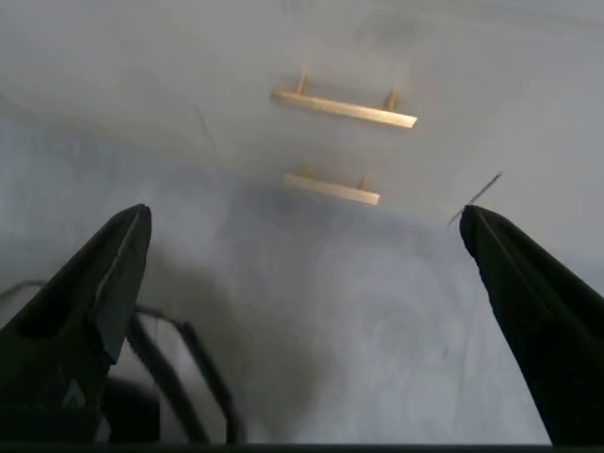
Point x=570, y=162 appears at a camera distance of 18.8 inches.
Of point x=454, y=430 and point x=536, y=18, the shallower in depth is point x=536, y=18.
The distance from the camera to point x=149, y=91 exceeds that to point x=256, y=58 by 3.9 inches.
Point x=146, y=72 has a depth from the camera of 19.0 inches.
